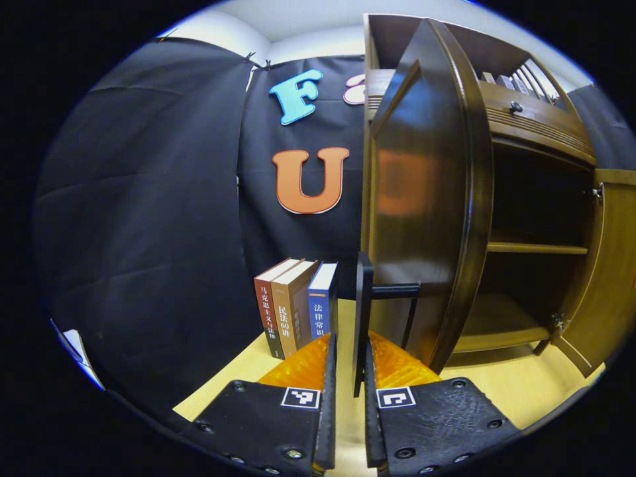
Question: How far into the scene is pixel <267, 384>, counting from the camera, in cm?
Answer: approximately 6.9 cm

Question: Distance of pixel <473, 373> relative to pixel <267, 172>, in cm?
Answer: approximately 100.1 cm

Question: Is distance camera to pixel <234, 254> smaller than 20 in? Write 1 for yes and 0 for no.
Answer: 0

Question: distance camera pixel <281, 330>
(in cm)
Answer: approximately 42.2 cm

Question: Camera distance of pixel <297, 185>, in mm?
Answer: approximately 785 mm

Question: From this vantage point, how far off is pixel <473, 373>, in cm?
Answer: approximately 31.2 cm

